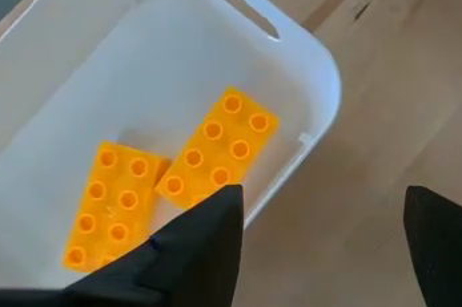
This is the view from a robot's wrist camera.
How long is a straight line from the fingertips to the white bin at [121, 55]? Tell me briefly.
Answer: Roughly 17.8 cm.
Operator question: how far should I jog the arm left/right and up/down to center on the yellow-orange block at [112, 222]? Tell me briefly.
Answer: Move 9.7 cm left and 5.6 cm down to align with the yellow-orange block at [112, 222].
How much more forward travel do the fingers need to be level with the yellow-orange block at [112, 222]? Tell me briefly.
Answer: Close to 8.4 cm.
